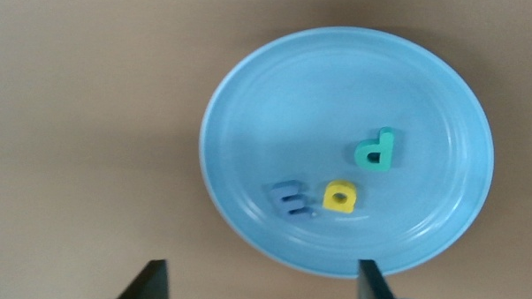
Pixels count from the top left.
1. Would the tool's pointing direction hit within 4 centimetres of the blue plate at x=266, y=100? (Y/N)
N.
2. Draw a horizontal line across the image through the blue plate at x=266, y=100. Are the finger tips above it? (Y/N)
N.
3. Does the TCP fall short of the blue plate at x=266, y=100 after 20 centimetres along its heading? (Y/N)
N.
